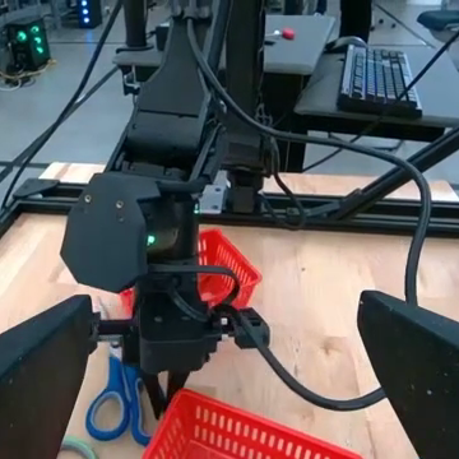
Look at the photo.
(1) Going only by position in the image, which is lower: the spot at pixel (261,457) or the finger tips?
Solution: the spot at pixel (261,457)
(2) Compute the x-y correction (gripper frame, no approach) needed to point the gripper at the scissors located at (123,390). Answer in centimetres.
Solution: left 7.1 cm; down 22.8 cm
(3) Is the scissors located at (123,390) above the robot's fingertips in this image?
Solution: no
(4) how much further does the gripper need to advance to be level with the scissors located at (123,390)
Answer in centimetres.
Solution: ~23.1 cm
